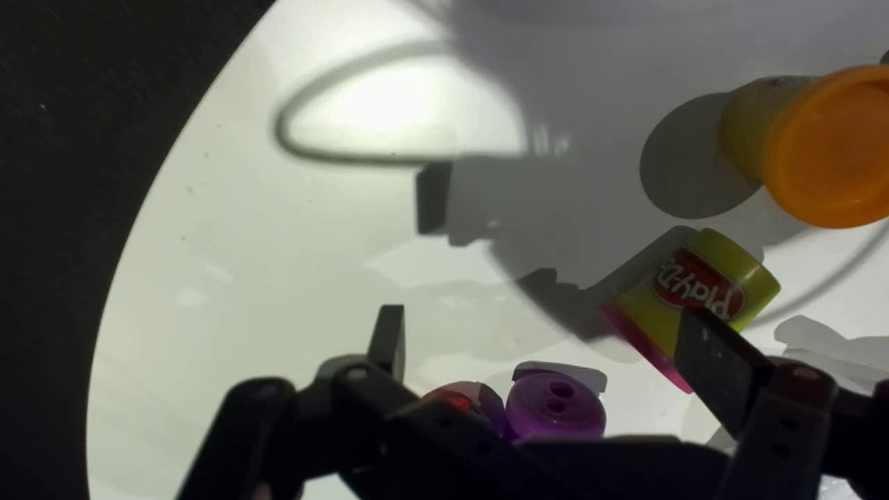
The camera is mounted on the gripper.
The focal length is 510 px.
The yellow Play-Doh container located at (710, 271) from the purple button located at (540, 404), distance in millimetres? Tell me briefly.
91 millimetres
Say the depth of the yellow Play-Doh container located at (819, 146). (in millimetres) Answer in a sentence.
It's about 158 millimetres away.
